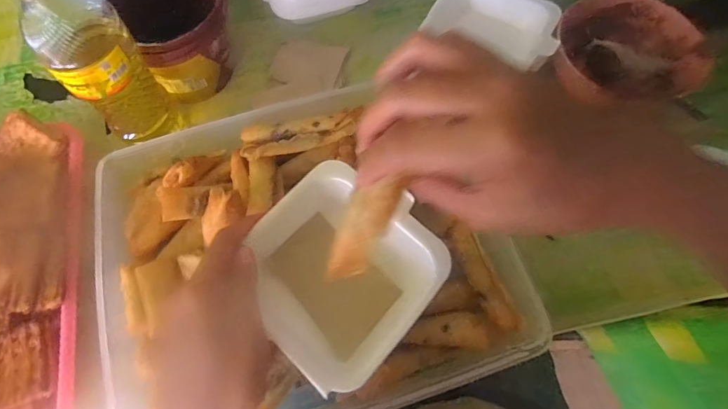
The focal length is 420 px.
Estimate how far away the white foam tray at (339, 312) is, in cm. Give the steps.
Opposite edges: (412, 197), (270, 339)
Real span ≈ 14.9 cm
Span in pixels = √((412 - 270)² + (339 - 197)²) = 201 px
Depth = focal length · real span / span in pixels = 420 · 14.9 / 201 = 31.1 cm
